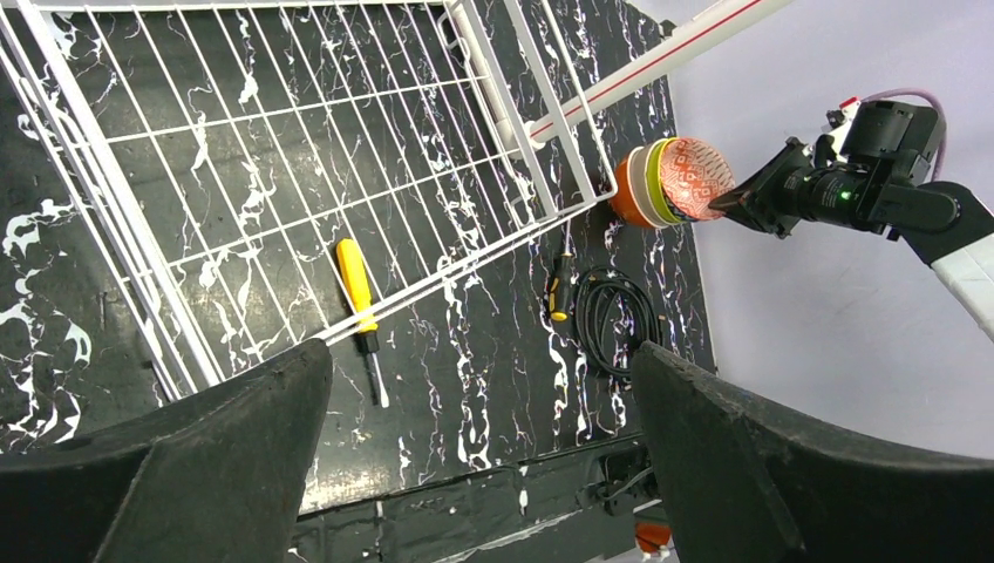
With respect to the gripper tips, the lateral displacement of the dish rack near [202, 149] is 0.218 meters to the left.
The gripper's remaining advance to be level with the yellow-handled screwdriver near [349, 255] is 0.216 meters.
Depth-wise, along the approach, the dish rack lies in front of the fingers by 0.246 meters.
Laterally, the yellow-handled screwdriver near [349, 255] lies away from the gripper tips by 0.116 meters to the left.
